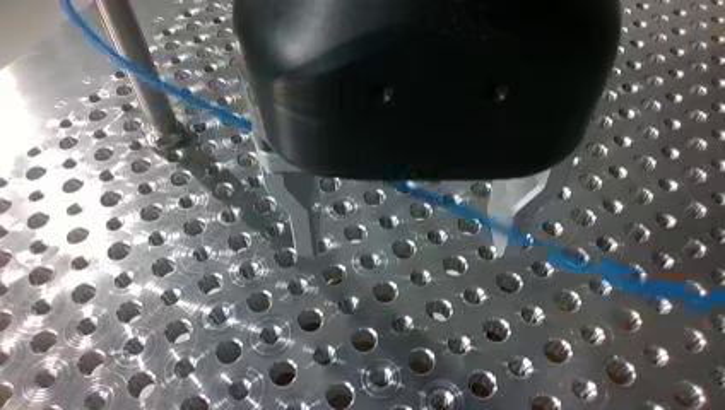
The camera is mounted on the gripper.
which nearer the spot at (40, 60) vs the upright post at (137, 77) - the upright post at (137, 77)
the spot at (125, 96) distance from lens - 10.0 inches
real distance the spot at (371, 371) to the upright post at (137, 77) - 5.7 inches
